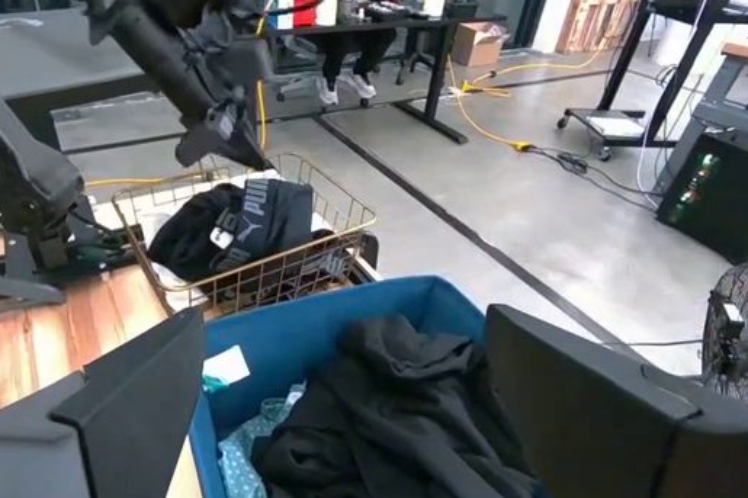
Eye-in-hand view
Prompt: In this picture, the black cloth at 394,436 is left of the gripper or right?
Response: right

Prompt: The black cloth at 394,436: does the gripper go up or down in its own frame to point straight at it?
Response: down

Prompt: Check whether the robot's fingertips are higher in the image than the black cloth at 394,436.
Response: yes

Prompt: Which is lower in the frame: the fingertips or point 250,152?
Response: the fingertips

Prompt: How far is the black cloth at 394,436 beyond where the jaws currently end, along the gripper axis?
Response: 184 millimetres

